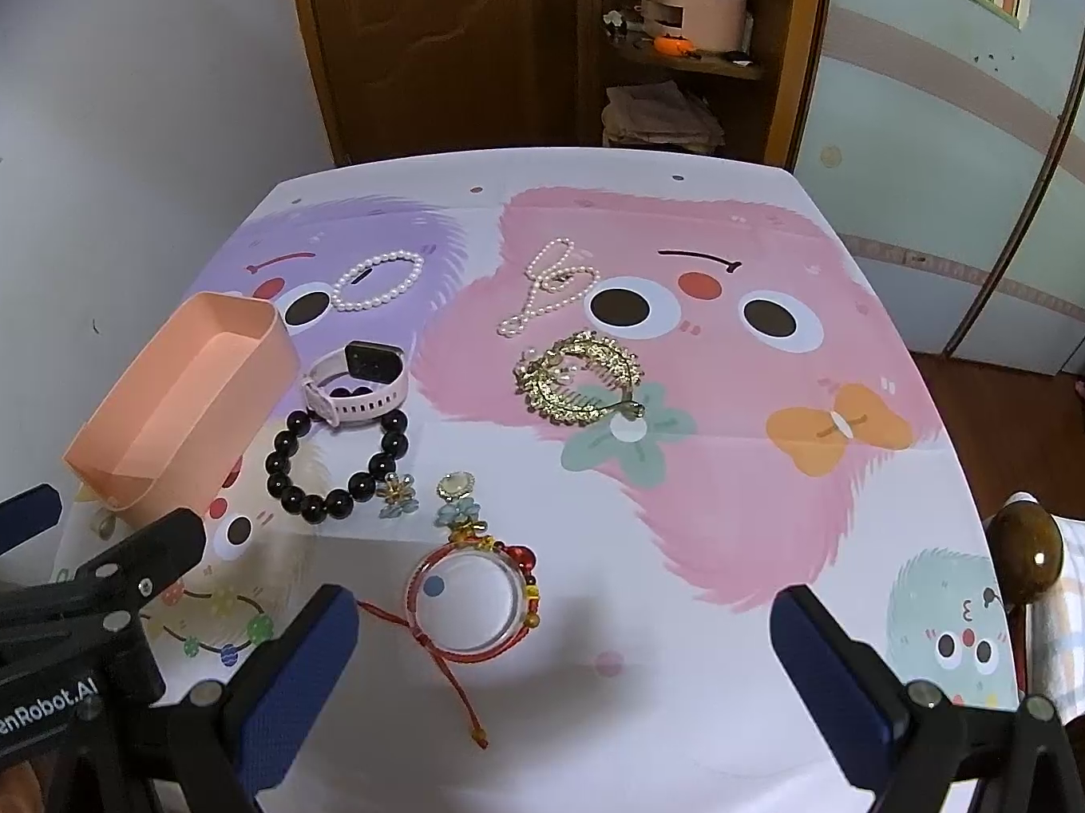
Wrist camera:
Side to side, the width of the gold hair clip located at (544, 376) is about 7.6 cm.
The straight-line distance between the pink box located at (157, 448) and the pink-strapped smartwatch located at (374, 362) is 19.0 cm.
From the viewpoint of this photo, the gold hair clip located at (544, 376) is 29.0 cm away.
